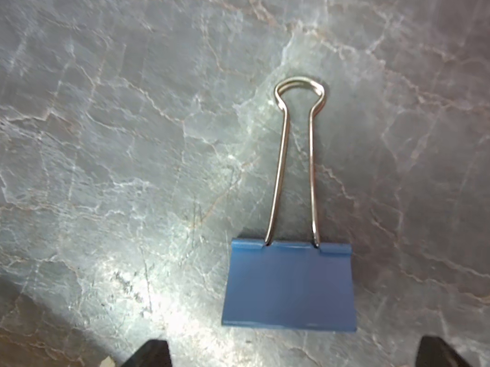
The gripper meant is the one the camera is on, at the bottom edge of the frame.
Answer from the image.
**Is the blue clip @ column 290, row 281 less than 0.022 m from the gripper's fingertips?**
nope

